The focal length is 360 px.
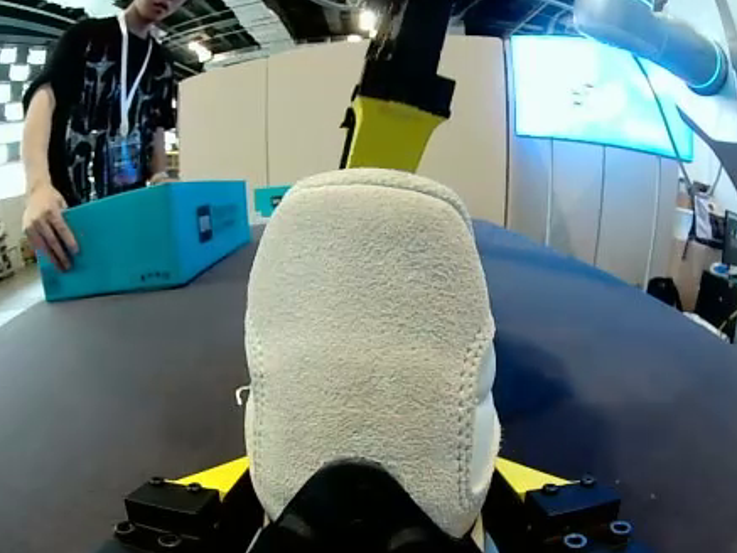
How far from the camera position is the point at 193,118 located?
2329 millimetres

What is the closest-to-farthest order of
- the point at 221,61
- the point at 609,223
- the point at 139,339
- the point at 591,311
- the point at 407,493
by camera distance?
the point at 407,493
the point at 139,339
the point at 591,311
the point at 609,223
the point at 221,61

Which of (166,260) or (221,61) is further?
(221,61)

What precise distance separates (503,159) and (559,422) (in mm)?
2194

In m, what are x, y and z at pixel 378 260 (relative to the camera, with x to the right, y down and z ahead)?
(0.002, -0.003, 0.075)

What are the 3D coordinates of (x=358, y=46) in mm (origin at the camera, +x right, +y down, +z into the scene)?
(-74, -1560, 2040)

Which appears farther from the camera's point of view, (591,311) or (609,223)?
(609,223)

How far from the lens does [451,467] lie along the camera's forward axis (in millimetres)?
67

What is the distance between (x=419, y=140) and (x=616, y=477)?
0.558 feet

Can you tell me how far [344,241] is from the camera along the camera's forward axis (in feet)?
0.247

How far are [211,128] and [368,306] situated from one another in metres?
2.789

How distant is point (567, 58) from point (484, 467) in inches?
86.66

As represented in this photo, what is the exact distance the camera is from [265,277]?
7.7 centimetres

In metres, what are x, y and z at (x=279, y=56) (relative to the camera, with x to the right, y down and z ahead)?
(-0.627, -1.586, 2.135)

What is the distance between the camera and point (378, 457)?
0.219 feet

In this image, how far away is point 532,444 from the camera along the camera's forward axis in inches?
6.01

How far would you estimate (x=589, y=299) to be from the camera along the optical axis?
1.210 ft

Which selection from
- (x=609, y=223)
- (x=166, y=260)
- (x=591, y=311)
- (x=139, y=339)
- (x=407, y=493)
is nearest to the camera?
(x=407, y=493)

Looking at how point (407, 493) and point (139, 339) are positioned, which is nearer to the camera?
point (407, 493)

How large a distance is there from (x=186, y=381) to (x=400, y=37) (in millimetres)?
232

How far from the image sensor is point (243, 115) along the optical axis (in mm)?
2282

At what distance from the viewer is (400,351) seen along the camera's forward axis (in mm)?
71

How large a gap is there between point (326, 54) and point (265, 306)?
2.543m
